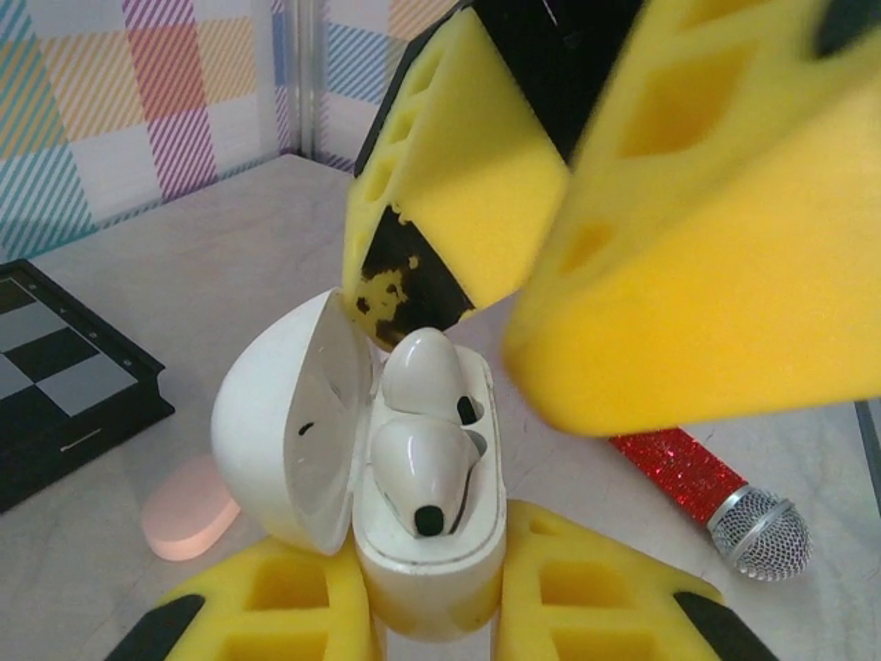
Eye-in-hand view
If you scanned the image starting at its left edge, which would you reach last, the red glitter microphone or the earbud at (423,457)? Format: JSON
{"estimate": "the red glitter microphone"}
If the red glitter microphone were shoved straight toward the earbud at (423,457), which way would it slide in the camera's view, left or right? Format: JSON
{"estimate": "left"}
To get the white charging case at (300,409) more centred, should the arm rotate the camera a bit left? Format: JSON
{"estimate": "yes"}
